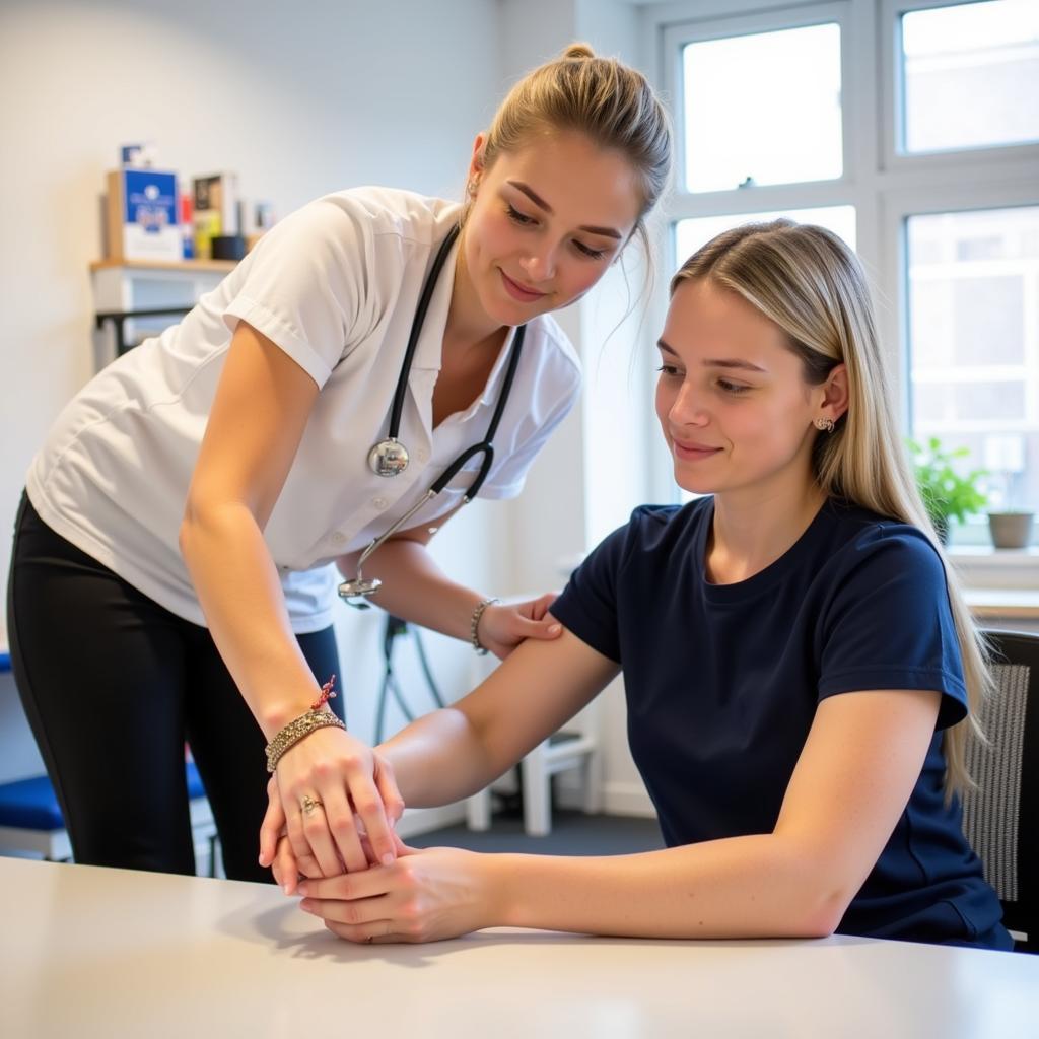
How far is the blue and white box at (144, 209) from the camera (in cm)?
353.9
